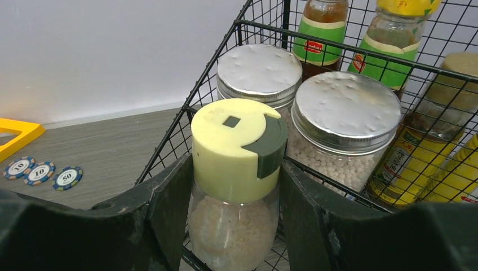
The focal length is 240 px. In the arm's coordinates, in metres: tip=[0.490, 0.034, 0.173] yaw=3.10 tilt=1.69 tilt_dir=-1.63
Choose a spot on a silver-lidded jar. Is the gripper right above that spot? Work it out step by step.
Silver-lidded jar: at (259, 69)
Spot straight below the gripper: (235, 163)
Gap right in the image ≈ 0.019 m
Gap up in the image ≈ 0.050 m
Image right, in the arm's axes = (cos(yaw), sin(yaw)) = (cos(3.10), sin(3.10)) = (-0.999, 0.042)
Image up, in the arm's axes = (-sin(yaw), cos(yaw)) = (-0.042, -0.999)
Move = gap right × image right + gap up × image up = 0.019 × (-0.999, 0.042) + 0.050 × (-0.042, -0.999) = (-0.021, -0.049) m
Target = tip + move = (0.490, 0.034) + (-0.021, -0.049) = (0.469, -0.015) m
Length of the move = √((-0.021)² + (-0.049)²) = 0.053 m
Lined up (within 0.02 m)? 0.053 ≥ 0.02, so no
